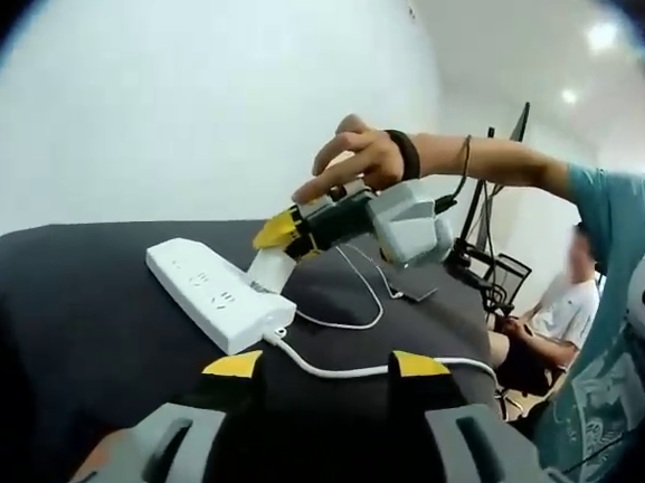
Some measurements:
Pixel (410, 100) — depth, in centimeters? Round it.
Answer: Close to 131 cm.
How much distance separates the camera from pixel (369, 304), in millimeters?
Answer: Around 369 mm.
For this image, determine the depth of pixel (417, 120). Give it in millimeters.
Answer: Around 1524 mm.
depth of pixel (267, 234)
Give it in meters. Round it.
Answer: It's roughly 0.24 m from the lens.
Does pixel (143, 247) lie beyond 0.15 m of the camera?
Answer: Yes
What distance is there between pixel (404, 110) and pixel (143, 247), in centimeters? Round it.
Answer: roughly 153 cm
